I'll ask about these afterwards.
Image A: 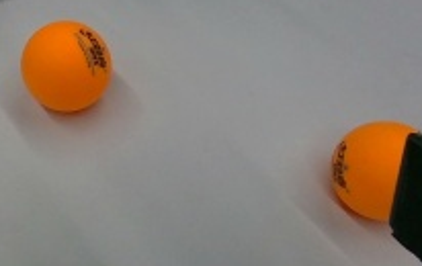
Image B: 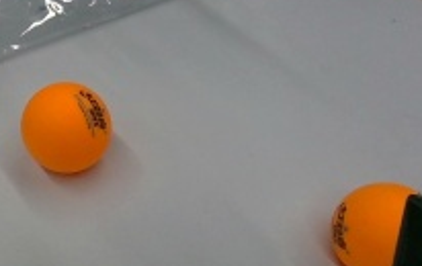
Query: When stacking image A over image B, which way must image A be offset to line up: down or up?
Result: Down.
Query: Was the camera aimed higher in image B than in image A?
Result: Yes.
